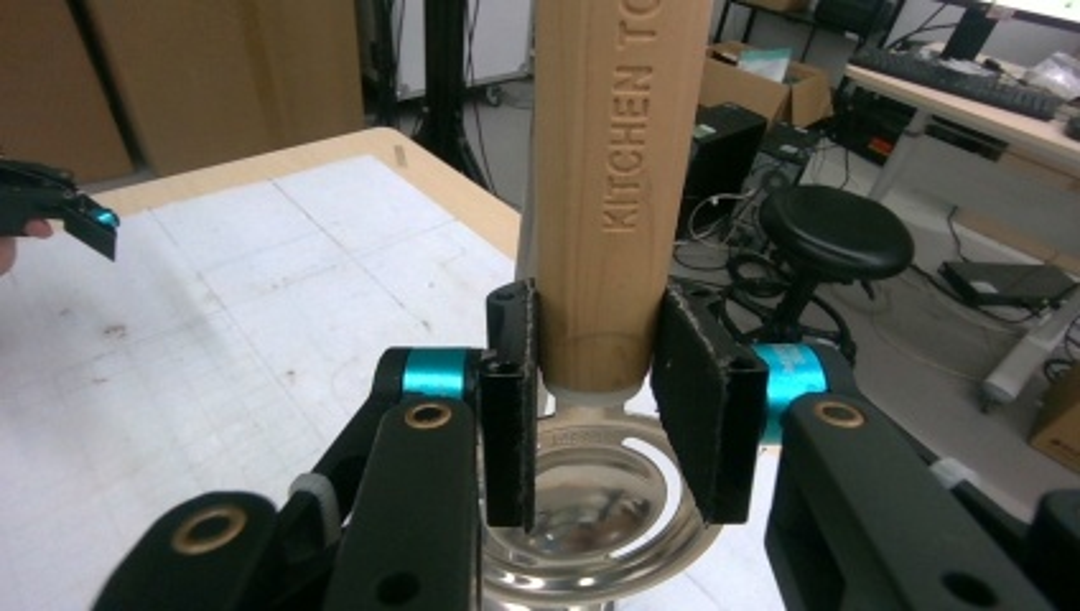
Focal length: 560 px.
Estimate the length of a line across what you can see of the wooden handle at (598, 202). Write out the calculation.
True size ≈ 2.3 cm
Edges: (538, 202), (678, 202)
Size in pixels = 678 - 538 = 140 px
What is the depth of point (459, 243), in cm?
60.0
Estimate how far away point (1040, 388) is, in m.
1.546
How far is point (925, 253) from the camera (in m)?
2.033
